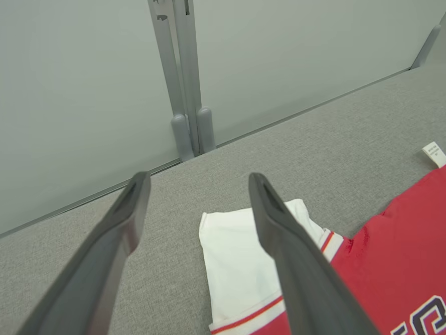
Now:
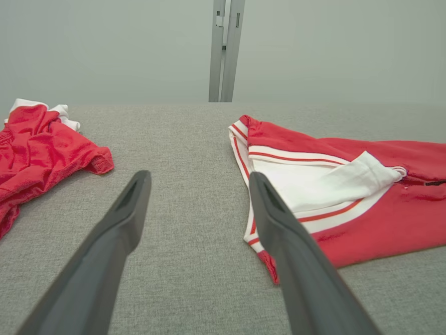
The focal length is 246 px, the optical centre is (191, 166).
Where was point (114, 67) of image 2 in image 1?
[33, 119]
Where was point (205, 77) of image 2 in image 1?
[161, 89]
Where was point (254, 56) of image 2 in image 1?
[217, 44]
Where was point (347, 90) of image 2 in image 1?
[327, 47]
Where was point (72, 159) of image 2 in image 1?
out of view
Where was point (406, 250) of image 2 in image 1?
out of view
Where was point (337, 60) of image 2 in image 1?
[315, 17]
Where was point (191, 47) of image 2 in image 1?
[131, 59]
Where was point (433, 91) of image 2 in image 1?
[411, 19]
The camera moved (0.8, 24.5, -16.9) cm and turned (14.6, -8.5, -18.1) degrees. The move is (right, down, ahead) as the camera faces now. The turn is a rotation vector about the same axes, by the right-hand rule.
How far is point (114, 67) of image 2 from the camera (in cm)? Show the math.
Same point in image 1: (33, 119)
Lens distortion: small
With the camera's turn undone = (33, 119) rotated by (-14.6, 8.5, 18.1) degrees = (95, 146)
Disparity in y = 146 - 67 = 79 px
Pixels from centre = 146 - 166 = -20 px
Depth = (focal length * move down - pixels from centre * move ahead) / disparity = (246 * 24.5 - (-20) * (-16.9)) / 79 = (6027 - 338) / 79 = 5689 / 79 = 72.0 cm
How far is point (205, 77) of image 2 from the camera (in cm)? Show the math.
Same point in image 1: (161, 89)
Lens distortion: small
With the camera's turn undone = (161, 89) rotated by (-14.6, 8.5, 18.1) degrees = (212, 154)
Disparity in y = 154 - 77 = 77 px
Pixels from centre = 154 - 166 = -12 px
Depth = (focal length * move down - pixels from centre * move ahead) / disparity = (246 * 24.5 - (-12) * (-16.9)) / 77 = (6027 - 202.8) / 77 = 5824.2 / 77 = 75.6 cm
